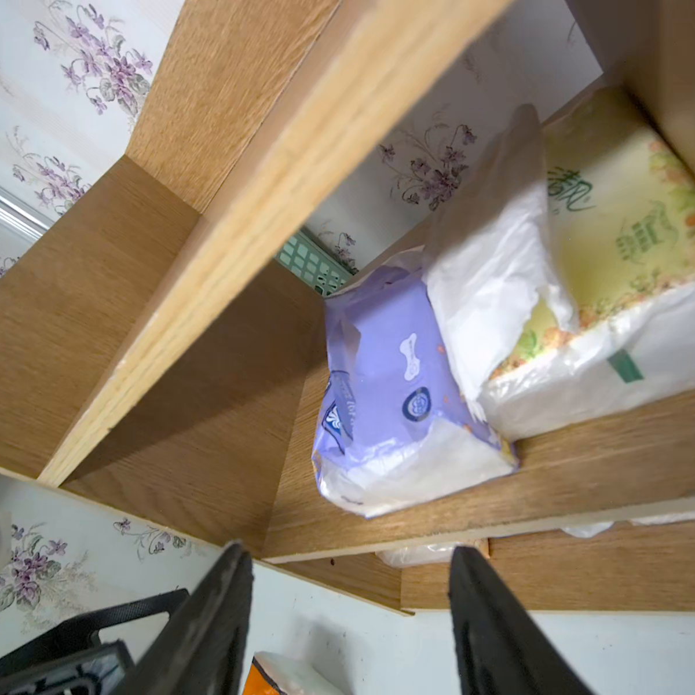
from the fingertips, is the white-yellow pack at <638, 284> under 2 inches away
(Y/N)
N.
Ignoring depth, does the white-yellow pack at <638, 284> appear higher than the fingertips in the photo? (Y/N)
Y.
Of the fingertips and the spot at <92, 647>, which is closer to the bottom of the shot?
The spot at <92, 647> is closer to the bottom edge than the fingertips.
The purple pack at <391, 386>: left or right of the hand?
Right!
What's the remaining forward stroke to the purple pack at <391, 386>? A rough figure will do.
The purple pack at <391, 386>: 3 inches.
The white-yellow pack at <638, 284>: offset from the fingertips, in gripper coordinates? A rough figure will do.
Move the gripper 4 inches to the right, 2 inches up and 2 inches forward.
